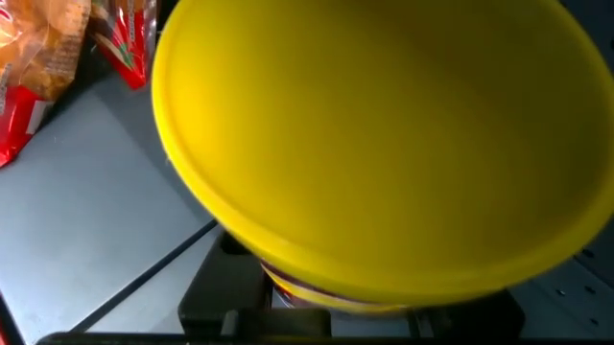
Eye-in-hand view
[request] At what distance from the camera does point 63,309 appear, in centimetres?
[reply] About 21.7 centimetres.
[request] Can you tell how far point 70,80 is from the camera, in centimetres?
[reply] 27.6 centimetres, roughly.
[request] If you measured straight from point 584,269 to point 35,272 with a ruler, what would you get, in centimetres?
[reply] I get 36.7 centimetres.
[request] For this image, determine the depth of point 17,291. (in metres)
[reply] Roughly 0.221 metres from the viewpoint.
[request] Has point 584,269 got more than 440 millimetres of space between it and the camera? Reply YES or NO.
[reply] NO
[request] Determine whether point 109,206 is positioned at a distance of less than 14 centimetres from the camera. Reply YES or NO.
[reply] NO
